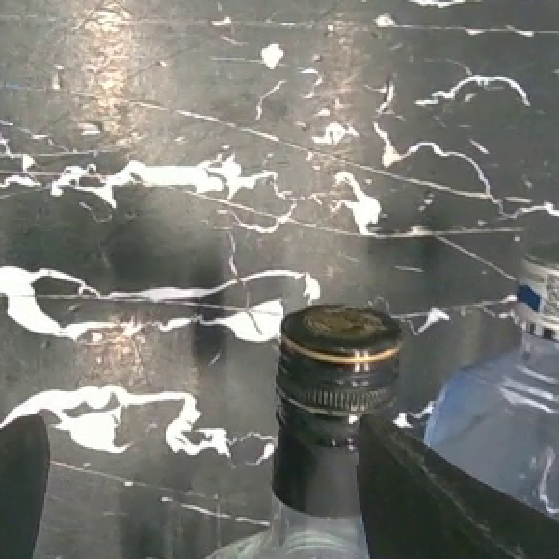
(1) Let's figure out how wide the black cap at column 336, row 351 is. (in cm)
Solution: 2.7
